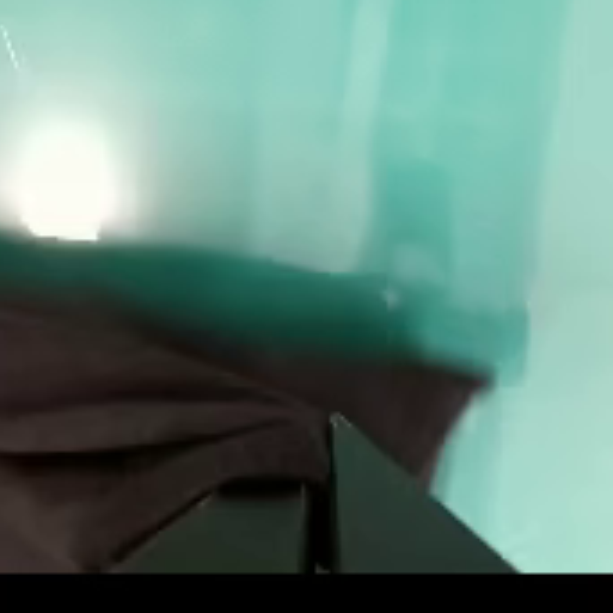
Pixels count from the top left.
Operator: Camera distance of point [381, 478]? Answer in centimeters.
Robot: 13.0 centimeters.
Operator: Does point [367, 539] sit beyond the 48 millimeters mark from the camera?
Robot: Yes.
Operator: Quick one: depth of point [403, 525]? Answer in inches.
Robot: 4.5 inches.
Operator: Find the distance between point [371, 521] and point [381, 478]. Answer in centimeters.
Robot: 1.5 centimeters.
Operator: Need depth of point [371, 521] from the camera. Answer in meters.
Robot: 0.115 meters.
